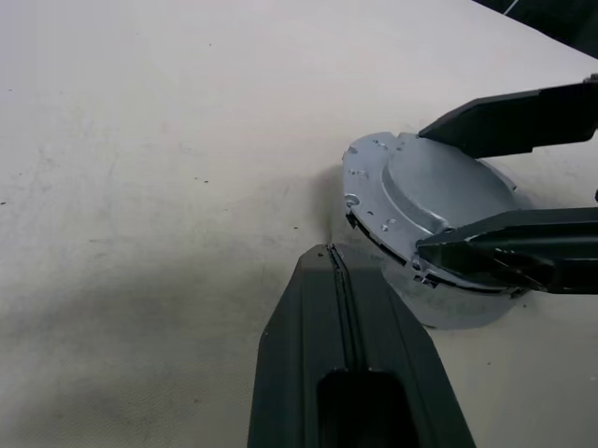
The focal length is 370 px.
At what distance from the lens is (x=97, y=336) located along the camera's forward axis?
12.0 cm

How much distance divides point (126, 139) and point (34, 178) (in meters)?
0.049

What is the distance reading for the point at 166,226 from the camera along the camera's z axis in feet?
0.521

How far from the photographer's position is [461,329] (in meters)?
0.148

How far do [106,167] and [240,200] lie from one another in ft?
0.219

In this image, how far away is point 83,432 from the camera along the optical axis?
0.101 meters

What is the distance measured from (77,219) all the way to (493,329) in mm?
181

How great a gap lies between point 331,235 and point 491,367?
85 mm

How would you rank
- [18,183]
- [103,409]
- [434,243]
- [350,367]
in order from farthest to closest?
[18,183], [434,243], [103,409], [350,367]

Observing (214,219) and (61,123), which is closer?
(214,219)

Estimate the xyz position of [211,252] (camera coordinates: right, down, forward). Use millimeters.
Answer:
(-36, 12, 154)

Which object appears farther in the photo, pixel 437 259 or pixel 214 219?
pixel 214 219

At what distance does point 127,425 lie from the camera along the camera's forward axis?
104mm

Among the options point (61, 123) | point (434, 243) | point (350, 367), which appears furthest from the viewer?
point (61, 123)

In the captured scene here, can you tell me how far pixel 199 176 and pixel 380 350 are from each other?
0.482 feet

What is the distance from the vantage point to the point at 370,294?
0.230 ft

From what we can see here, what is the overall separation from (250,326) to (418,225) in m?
0.074

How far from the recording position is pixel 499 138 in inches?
6.76

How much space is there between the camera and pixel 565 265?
10.9cm

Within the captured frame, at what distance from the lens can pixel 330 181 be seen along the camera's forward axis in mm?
203

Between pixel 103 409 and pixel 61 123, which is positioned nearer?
pixel 103 409

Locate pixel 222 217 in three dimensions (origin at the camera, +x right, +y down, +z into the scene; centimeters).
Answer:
(-3.4, -0.3, 16.9)

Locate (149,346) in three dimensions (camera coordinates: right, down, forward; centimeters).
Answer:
(-4.9, 4.1, 12.1)
